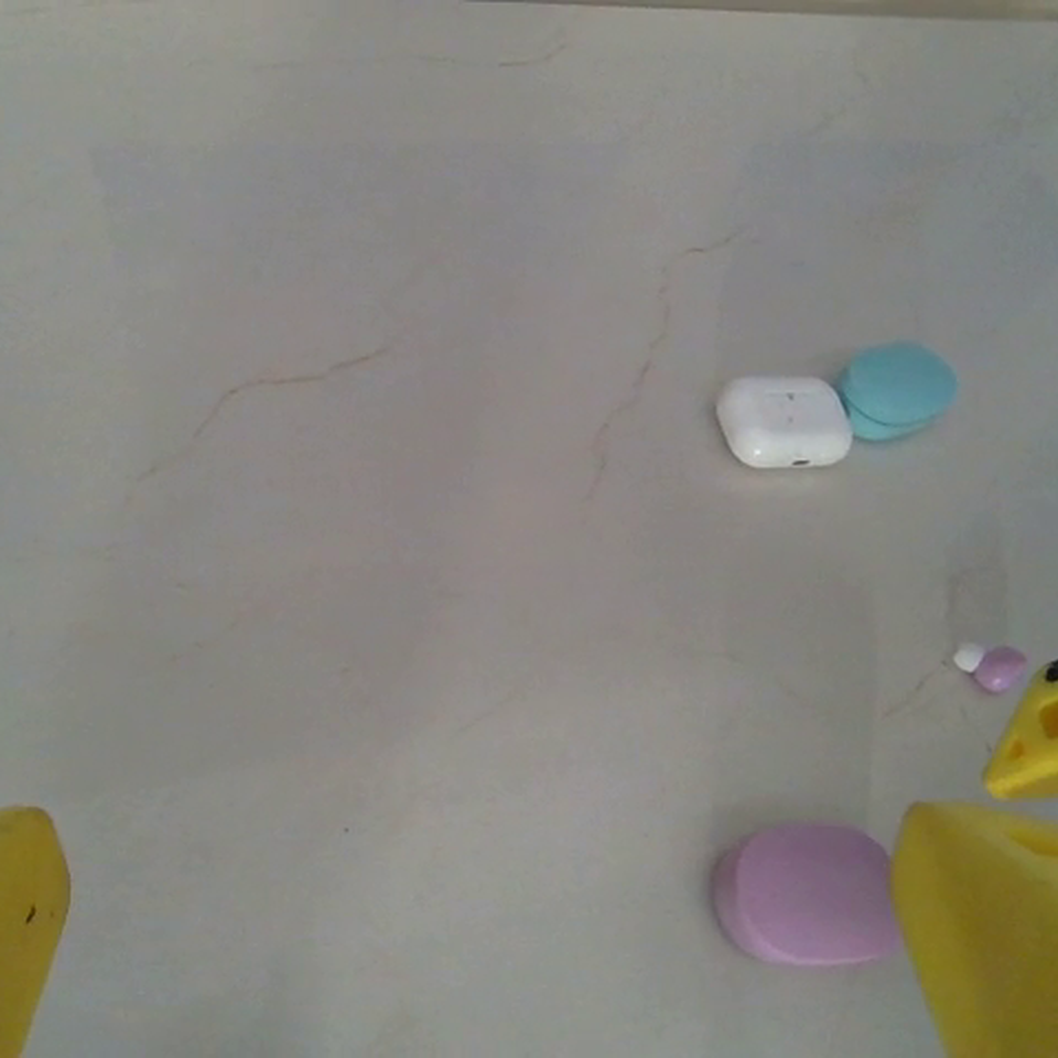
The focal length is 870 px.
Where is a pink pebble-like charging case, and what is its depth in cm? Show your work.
Location: (803, 898)
Endpoints: (806, 825), (806, 964)
Span in the image = 964 - 825 = 139 px
Physical span ~ 4.1 cm
Depth = focal length * physical span / span in the image = 870 * 4.1 / 139 = 25.7 cm
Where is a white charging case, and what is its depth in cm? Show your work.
Location: (779, 419)
Endpoints: (721, 423), (849, 423)
Span in the image = 849 - 721 = 128 px
Physical span ~ 5.8 cm
Depth = focal length * physical span / span in the image = 870 * 5.8 / 128 = 39.4 cm
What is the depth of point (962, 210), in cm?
52.6
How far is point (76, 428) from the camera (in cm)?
33.2
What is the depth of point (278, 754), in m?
0.284
